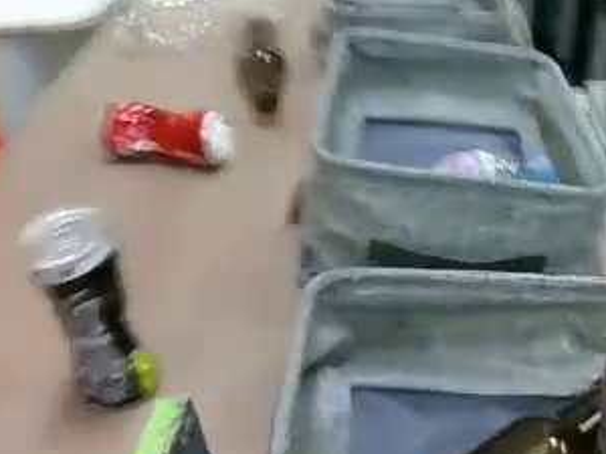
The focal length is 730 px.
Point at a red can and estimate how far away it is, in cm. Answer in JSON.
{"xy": [164, 132], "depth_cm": 66.9}
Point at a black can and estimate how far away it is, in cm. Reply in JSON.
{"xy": [93, 305], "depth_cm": 39.2}
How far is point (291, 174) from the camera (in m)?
0.673
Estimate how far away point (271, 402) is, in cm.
45.4
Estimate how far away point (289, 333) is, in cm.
50.5
